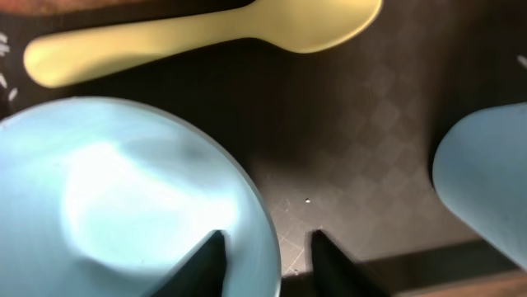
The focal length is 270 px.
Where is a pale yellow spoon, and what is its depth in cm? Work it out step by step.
Pixel: (72, 57)
Endpoints: (24, 61), (377, 13)
Size in the image = √((377 − 24)² + (61 − 13)²) = 356 px
Actual size ≈ 15.7 cm
Depth = focal length × actual size ÷ size in the image = 270 × 15.7 ÷ 356 = 11.9 cm
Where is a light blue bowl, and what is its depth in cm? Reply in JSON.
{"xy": [121, 184], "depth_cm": 13.0}
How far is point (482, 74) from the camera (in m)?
0.129
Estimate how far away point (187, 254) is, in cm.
13.9
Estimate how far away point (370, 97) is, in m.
0.131
